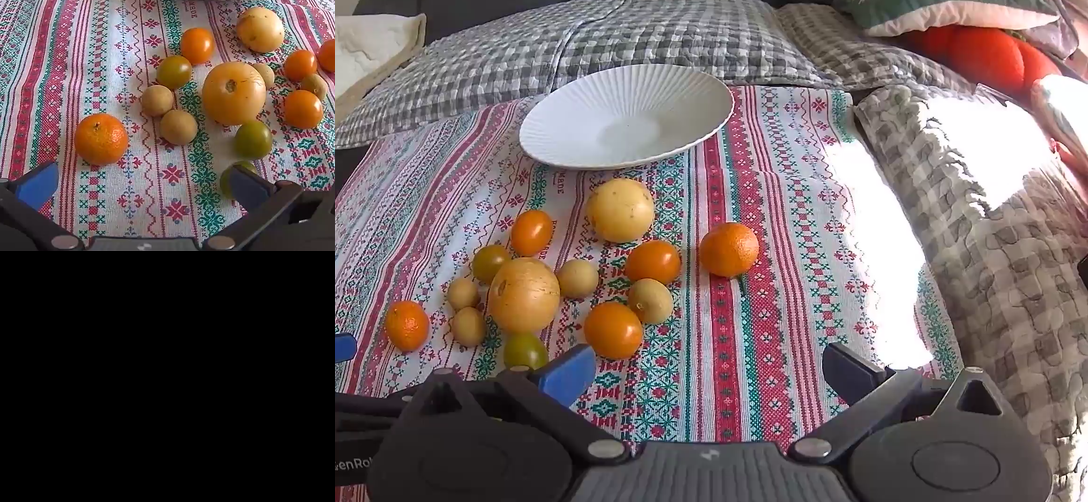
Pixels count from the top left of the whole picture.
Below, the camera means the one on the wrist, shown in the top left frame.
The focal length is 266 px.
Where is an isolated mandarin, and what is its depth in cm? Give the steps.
Location: (101, 134)
Edges: (74, 139), (128, 139)
Span in pixels = 128 - 74 = 54 px
True span ≈ 3.7 cm
Distance from the camera = focal length · true span / span in pixels = 266 · 3.7 / 54 = 18.2 cm
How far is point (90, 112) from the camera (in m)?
0.218
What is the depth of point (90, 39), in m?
0.266
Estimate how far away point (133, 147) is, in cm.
20.1
